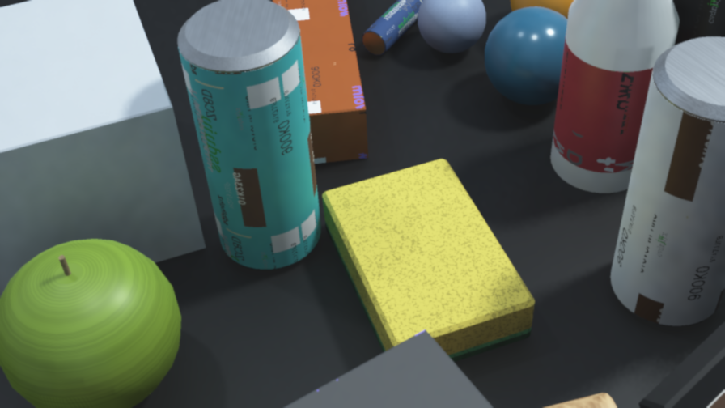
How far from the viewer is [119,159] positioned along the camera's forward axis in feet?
1.484

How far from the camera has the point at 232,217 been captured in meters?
0.471

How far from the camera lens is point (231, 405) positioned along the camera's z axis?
1.451ft

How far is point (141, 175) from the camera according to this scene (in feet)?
1.519

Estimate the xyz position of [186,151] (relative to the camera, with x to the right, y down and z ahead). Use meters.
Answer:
(-0.102, -0.030, 0.566)

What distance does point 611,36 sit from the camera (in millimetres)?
460

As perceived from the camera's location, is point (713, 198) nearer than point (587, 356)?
Yes

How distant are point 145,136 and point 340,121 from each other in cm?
12.3

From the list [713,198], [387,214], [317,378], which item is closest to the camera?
[713,198]

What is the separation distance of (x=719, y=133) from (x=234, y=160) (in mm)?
207

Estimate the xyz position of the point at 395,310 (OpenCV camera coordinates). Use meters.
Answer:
(0.015, 0.048, 0.442)

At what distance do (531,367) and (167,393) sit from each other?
0.168m

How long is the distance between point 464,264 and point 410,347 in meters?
0.248

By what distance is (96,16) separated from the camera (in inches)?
19.56

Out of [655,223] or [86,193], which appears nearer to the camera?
[655,223]

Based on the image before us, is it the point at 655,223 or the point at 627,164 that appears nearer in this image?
the point at 655,223

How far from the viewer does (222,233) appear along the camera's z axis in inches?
19.32

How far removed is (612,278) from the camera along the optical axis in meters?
0.472

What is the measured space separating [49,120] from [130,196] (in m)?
0.054

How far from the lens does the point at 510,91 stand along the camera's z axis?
558 mm

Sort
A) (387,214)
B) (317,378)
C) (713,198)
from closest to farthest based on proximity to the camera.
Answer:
(713,198) < (317,378) < (387,214)

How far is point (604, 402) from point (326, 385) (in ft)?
0.747

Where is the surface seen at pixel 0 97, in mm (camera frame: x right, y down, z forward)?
(-169, -50, 453)
